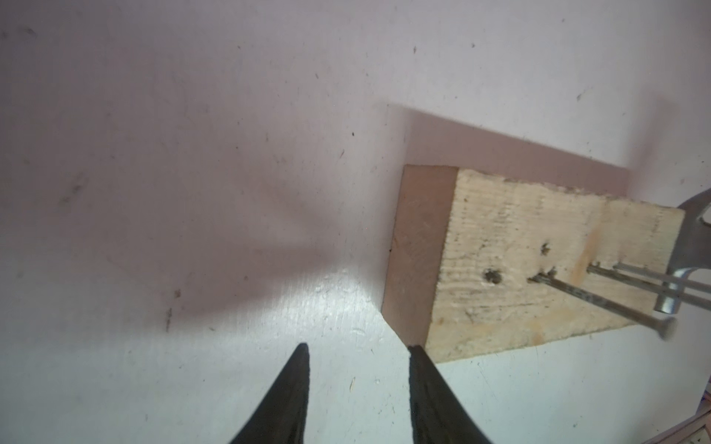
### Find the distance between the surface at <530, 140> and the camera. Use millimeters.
154 mm.

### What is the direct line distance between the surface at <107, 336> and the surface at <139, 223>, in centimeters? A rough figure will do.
4 cm.

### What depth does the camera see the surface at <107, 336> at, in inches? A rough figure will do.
4 in.

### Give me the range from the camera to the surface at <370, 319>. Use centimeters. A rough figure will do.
14 cm.

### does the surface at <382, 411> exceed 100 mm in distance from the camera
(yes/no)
Yes.

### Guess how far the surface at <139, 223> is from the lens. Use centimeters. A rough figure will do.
9 cm.

